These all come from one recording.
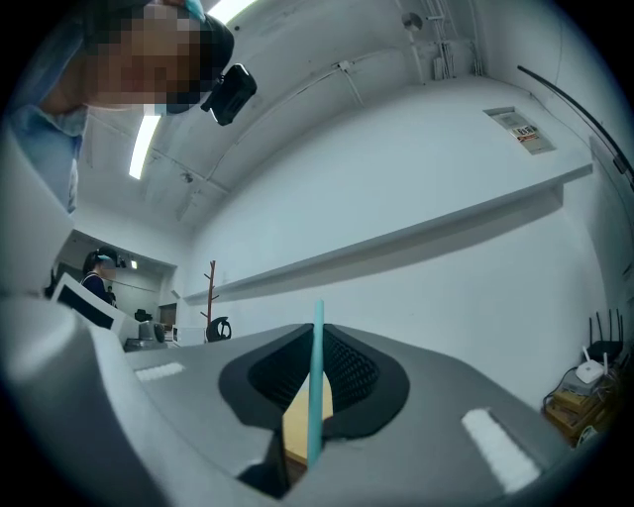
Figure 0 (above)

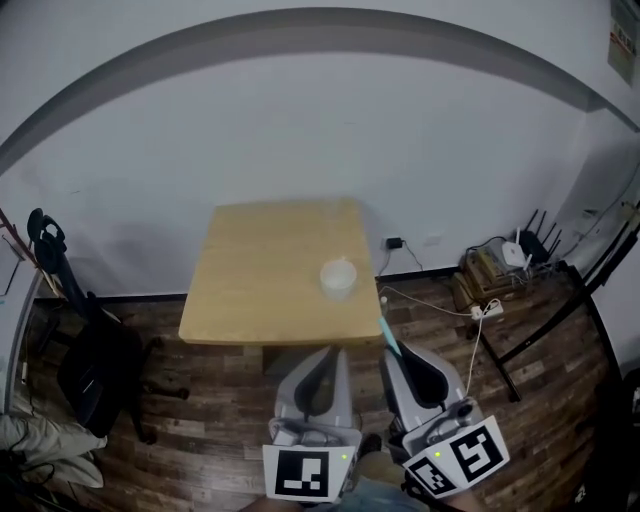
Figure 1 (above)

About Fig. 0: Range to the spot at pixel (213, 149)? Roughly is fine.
1744 mm.
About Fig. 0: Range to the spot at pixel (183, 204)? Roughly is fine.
2698 mm.
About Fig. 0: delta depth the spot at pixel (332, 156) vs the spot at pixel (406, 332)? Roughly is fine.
484 mm.
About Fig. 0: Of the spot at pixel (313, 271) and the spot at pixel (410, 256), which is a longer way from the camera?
The spot at pixel (313, 271).
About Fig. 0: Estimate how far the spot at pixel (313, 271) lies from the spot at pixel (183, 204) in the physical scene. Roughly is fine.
3701 mm.
